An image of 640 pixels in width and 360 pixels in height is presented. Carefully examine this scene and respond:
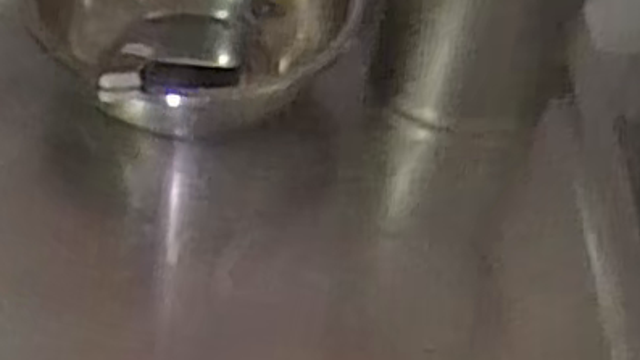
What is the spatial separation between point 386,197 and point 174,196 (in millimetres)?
205

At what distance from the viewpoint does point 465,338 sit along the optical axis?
3.405 ft

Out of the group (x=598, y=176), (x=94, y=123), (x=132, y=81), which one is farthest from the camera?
(x=598, y=176)

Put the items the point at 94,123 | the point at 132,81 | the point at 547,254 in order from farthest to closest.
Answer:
the point at 547,254 → the point at 94,123 → the point at 132,81

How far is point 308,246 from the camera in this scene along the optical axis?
3.167 feet

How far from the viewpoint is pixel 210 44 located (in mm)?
1042

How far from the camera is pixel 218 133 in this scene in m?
0.905

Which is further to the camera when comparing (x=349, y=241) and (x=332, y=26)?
(x=332, y=26)

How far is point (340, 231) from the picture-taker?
0.954m

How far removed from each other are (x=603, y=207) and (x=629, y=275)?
4.54 inches

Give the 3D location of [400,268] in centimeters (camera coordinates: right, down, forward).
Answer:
(7.8, 8.8, 98.9)

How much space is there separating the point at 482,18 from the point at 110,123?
1.536ft

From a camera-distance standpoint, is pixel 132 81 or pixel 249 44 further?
pixel 249 44

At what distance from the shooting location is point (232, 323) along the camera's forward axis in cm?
100.9

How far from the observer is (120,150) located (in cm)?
88.4

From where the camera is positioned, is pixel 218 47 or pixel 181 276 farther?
pixel 218 47

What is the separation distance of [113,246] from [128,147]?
9.1cm

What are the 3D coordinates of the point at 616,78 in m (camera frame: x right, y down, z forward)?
(0.423, -0.147, 1.491)

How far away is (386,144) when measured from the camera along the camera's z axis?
93.9 centimetres

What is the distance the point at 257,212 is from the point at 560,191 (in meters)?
0.296

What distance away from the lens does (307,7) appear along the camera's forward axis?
3.522 ft

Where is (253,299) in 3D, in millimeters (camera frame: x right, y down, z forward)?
(-68, 122, 997)

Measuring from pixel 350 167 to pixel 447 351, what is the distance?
0.788ft
